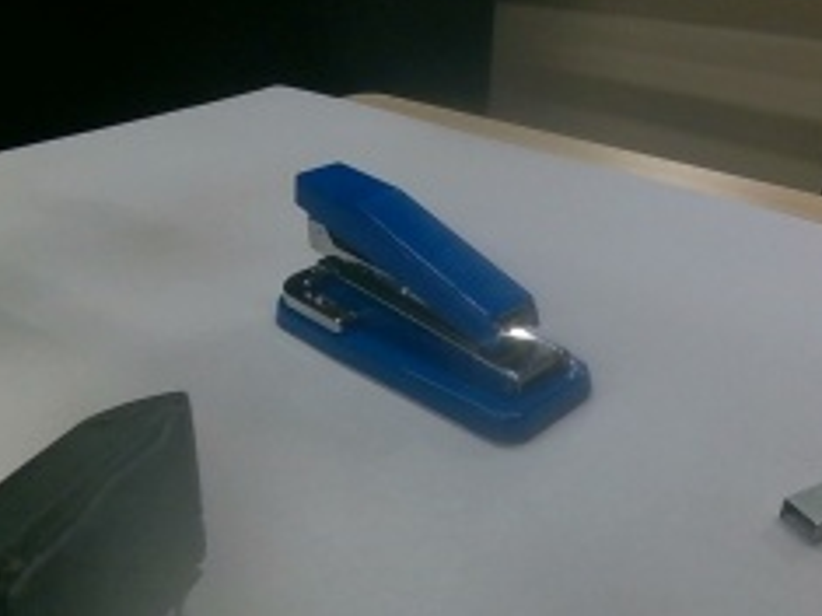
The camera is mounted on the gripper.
Is the breadth of the blue stapler smaller than 3 centimeters?
=> No.
Depth estimate for the blue stapler, please. A rough figure will do.
=> 28 centimeters.
